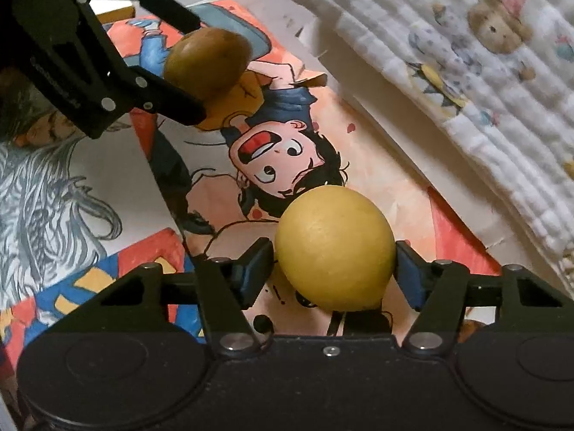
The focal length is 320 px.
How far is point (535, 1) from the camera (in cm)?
10.7
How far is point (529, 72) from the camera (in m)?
0.122
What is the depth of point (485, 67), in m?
0.135
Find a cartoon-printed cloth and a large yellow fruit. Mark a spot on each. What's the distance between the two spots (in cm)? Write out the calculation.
Cartoon-printed cloth: pixel (513, 2), depth ≈ 11.4 cm
Large yellow fruit: pixel (333, 240), depth ≈ 12.1 cm
Gap across the image ≈ 13.0 cm
Depth gap = 12.1 - 11.4 = 0.7 cm
Distance = sqrt(gap across the image^2 + depth gap^2) = sqrt(13.0^2 + 0.7^2) = 13.0 cm
